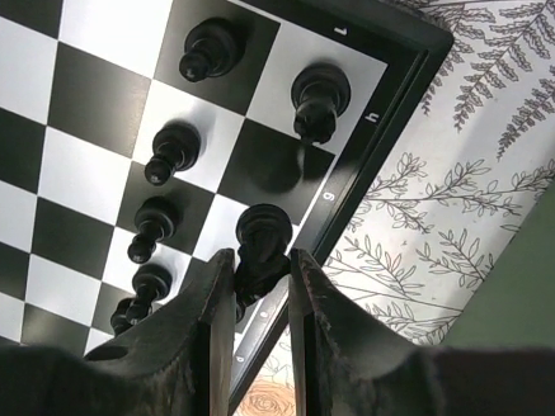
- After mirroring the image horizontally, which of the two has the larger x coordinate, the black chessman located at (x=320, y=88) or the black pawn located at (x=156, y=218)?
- The black pawn
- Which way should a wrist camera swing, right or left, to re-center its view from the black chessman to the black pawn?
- Left
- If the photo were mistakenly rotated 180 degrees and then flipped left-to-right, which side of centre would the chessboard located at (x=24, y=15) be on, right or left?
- Left
